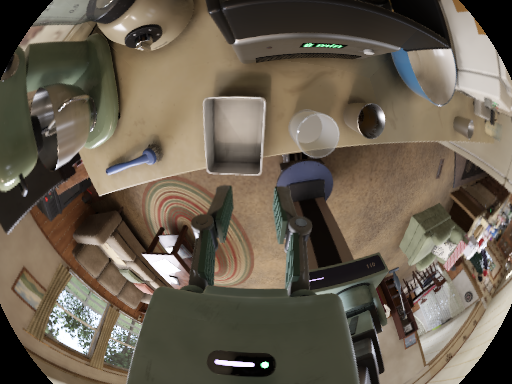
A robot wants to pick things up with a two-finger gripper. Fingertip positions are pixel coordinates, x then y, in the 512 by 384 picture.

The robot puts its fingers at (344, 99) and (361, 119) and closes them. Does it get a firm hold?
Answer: Yes

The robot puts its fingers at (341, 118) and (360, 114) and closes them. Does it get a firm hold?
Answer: Yes

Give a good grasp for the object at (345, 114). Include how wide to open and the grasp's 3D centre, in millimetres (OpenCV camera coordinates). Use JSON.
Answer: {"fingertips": [[347, 134], [358, 95]], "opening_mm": 86, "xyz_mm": [192, -153, 270]}

